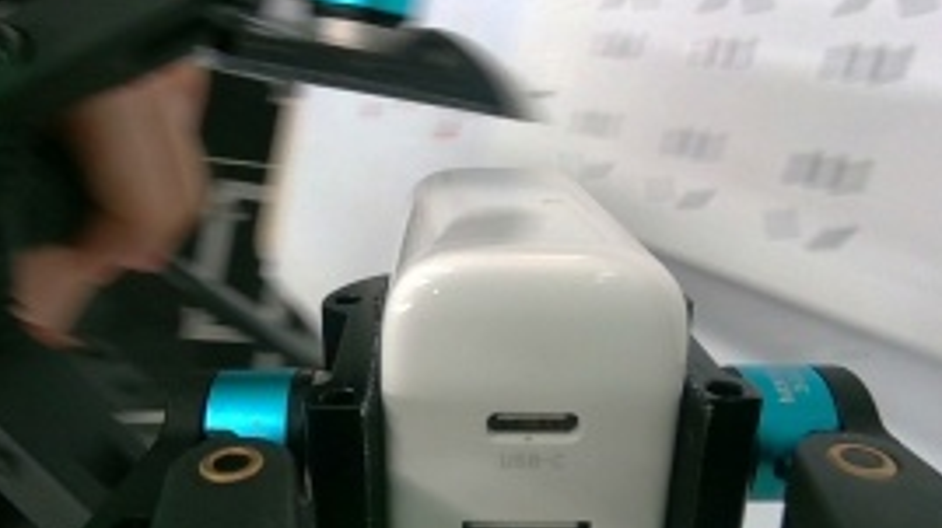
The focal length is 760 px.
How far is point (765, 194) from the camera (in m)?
0.188
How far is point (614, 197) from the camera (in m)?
0.234
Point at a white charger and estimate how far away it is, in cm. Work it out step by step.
Position in the image: (530, 452)
Opposite edges: (386, 428), (674, 428)
Apparent size = 674 − 386 = 288 px
True size ≈ 3.0 cm
Distance from the camera = focal length × true size / apparent size = 760 × 3.0 / 288 = 7.9 cm
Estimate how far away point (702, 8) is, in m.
0.211
